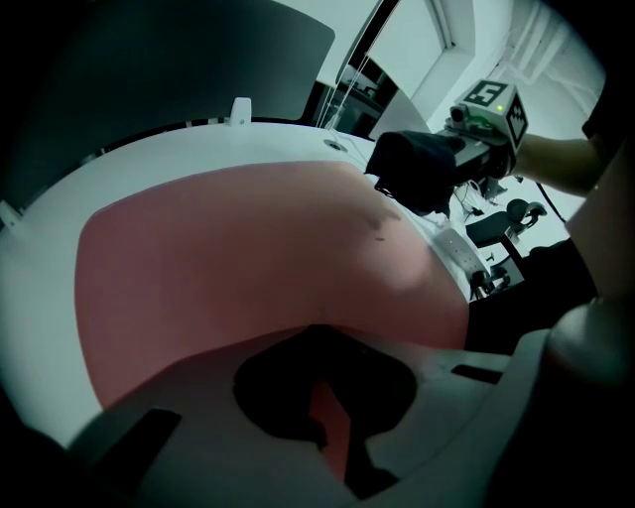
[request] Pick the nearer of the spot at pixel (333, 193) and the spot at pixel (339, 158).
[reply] The spot at pixel (333, 193).
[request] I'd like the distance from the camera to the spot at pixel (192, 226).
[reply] Roughly 4.2 inches.
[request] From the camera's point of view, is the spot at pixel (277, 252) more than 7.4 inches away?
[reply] No.
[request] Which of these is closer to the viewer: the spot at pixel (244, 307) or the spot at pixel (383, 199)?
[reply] The spot at pixel (244, 307).
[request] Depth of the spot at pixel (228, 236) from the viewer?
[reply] Roughly 4.5 inches.
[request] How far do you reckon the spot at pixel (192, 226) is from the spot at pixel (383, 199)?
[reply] Roughly 11.0 inches.
